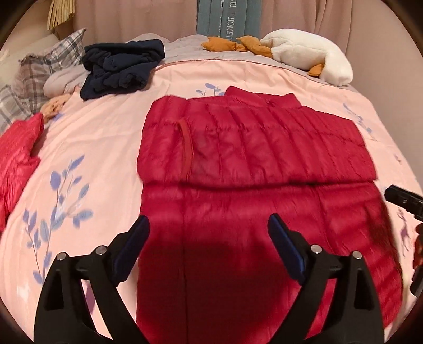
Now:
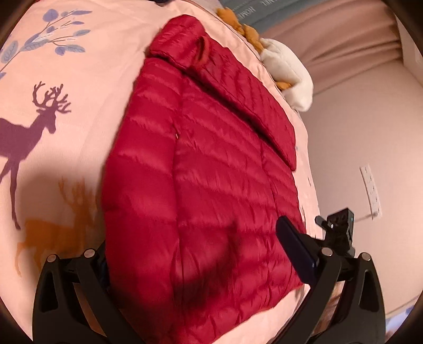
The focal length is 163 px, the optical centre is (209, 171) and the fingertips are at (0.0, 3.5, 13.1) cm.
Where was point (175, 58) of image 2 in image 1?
[161, 179]
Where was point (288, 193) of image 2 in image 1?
[368, 232]
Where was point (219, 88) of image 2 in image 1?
[222, 183]
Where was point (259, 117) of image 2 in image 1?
[297, 175]
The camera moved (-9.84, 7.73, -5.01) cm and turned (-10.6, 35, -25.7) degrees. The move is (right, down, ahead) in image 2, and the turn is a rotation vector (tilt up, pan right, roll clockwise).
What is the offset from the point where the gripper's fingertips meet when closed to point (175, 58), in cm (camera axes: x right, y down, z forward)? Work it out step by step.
In image 1: (161, 179)
Lens distortion: significant, but it mostly cancels in the depth
Corrected for the turn = (161, 179) rotated by (10.6, -35, 25.7) degrees = (17, 79)
Disparity in x = 17 − 175 = -158 px
Pixels from centre = 17 − 209 = -192 px
Depth = (focal length × move right − pixels from centre × move ahead) ÷ disparity = (163 × (-9.84) − (-192) × (-5.01)) ÷ (-158) = (-1603.92 − 961.92) ÷ (-158) = -2565.84 ÷ (-158) = 16.2 cm
Right of the camera ≈ -4.2 cm
Down from the camera ≈ -13.9 cm
Offset = (right, down, depth) − fingertips = (-4.2, -13.9, 16.2) − (0.0, 3.5, 13.1) = (-4.2, -17.4, 3.1) cm
Would the fingertips close on that exact spot? no
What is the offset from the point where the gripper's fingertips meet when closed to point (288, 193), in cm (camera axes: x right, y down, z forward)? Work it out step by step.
In image 1: (368, 232)
Lens distortion: too large to triangulate
Depth by eye ≈ 30.2 cm
Right of the camera ≈ 15.9 cm
Down from the camera ≈ 4.4 cm
Offset = (right, down, depth) − fingertips = (15.9, 4.4, 30.2) − (0.0, 3.5, 13.1) = (15.9, 0.9, 17.1) cm
Would the fingertips close on that exact spot? no
